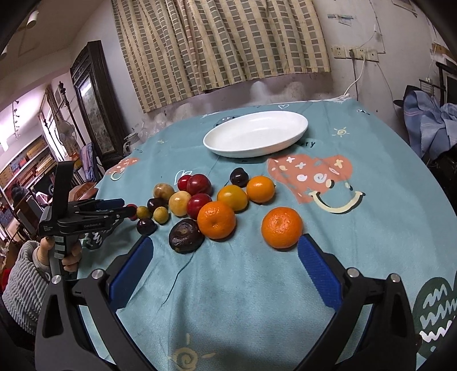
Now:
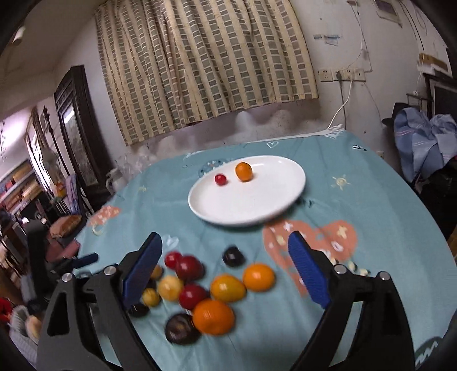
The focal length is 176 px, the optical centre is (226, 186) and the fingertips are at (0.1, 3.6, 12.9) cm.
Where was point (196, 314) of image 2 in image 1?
[201, 213]
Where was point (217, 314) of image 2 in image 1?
[219, 209]
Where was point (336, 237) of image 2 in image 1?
[333, 166]
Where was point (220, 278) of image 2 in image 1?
[225, 187]
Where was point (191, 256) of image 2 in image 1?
[201, 174]
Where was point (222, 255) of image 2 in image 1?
[229, 177]
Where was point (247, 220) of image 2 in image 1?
[253, 149]
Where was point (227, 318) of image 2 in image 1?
[229, 216]
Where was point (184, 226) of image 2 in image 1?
[198, 162]
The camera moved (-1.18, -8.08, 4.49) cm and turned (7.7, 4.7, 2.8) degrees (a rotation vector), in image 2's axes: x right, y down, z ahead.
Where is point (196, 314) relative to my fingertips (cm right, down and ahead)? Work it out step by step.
In image 1: (201, 213)
Lens distortion: too large to triangulate
Depth ≈ 15.4 cm
Right of the camera ≈ -3.2 cm
Down from the camera ≈ 14.0 cm
Offset = (right, down, depth) - fingertips = (-3.2, 14.0, 15.4) - (0.1, 3.6, 12.9) = (-3.3, 10.4, 2.5) cm
Would the fingertips close on that exact spot? no
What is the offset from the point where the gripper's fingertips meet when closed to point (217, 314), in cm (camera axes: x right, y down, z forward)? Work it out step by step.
In image 1: (219, 209)
Lens distortion: too large to triangulate
Depth ≈ 14.8 cm
Right of the camera ≈ -1.0 cm
Down from the camera ≈ 13.5 cm
Offset = (right, down, depth) - fingertips = (-1.0, 13.5, 14.8) - (0.1, 3.6, 12.9) = (-1.1, 9.9, 1.9) cm
Would the fingertips close on that exact spot? no
